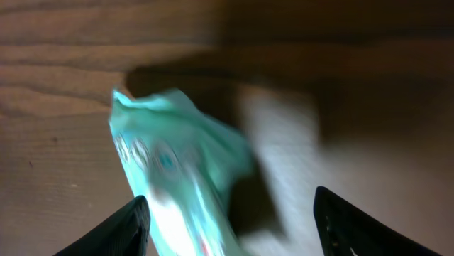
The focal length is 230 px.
The estimated depth of the mint-green pack from the camera is 10.5 cm.
To aim the arm at the mint-green pack, jog it 1.8 cm to the left and 1.6 cm up.
